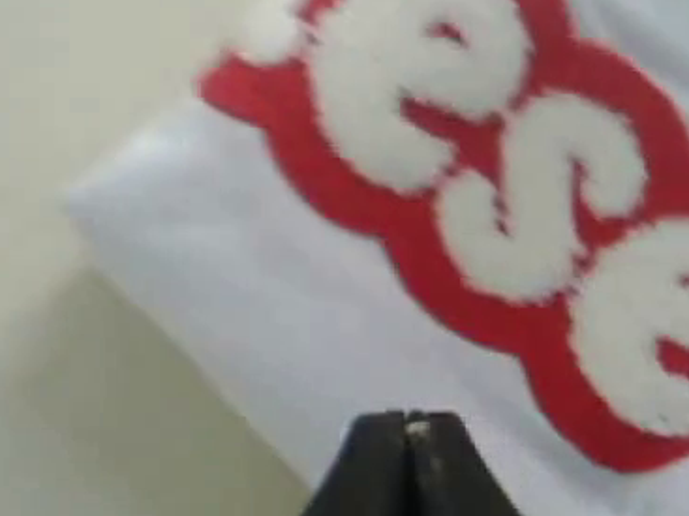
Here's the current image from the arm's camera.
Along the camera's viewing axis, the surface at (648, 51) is 220 mm out.
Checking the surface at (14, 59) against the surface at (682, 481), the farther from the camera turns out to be the surface at (14, 59).
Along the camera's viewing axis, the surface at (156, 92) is 248 mm out.
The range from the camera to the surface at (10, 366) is 255 mm.
